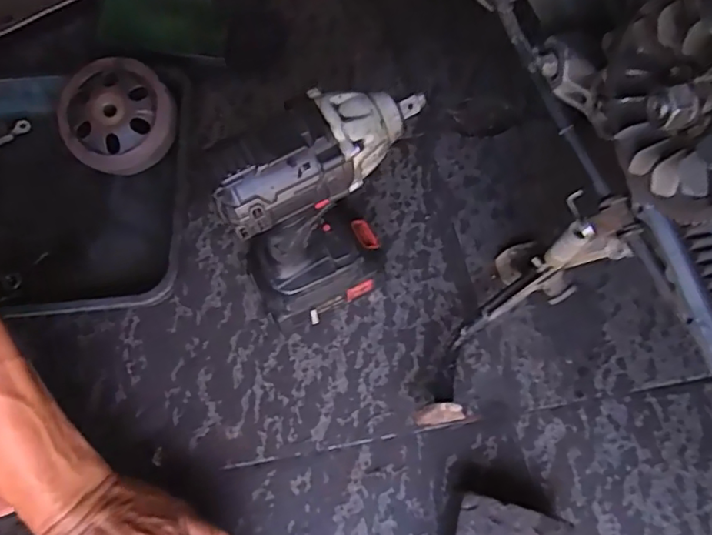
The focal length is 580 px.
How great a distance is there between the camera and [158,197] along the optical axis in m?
0.599

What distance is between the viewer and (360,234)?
1.737ft

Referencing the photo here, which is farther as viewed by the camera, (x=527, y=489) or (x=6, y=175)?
(x=6, y=175)

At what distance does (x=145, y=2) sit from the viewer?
2.103 ft

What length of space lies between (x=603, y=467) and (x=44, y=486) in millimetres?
432

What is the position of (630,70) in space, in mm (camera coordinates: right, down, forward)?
(144, -104, 311)

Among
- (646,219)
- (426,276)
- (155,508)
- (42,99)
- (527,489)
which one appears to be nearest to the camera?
(646,219)

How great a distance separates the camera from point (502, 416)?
0.524m

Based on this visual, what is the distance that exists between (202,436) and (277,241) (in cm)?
20.2

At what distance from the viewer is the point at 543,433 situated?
1.703ft

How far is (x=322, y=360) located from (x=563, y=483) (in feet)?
0.742

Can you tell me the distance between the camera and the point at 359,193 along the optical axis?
601 millimetres

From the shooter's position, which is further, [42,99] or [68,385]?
[42,99]

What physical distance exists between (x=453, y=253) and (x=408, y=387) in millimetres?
139

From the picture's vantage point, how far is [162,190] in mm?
600

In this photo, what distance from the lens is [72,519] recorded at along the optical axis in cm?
39.6

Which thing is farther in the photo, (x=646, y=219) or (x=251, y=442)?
(x=251, y=442)

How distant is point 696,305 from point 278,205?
23.6cm

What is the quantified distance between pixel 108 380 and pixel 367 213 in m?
0.295

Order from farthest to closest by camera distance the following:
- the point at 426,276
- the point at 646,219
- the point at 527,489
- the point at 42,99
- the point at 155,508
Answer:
the point at 42,99
the point at 426,276
the point at 527,489
the point at 155,508
the point at 646,219

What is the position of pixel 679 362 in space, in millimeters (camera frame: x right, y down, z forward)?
(288, 84, 545)

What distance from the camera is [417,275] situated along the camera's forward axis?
0.572 metres

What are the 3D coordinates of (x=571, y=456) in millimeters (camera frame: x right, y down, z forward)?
(181, 159, 513)
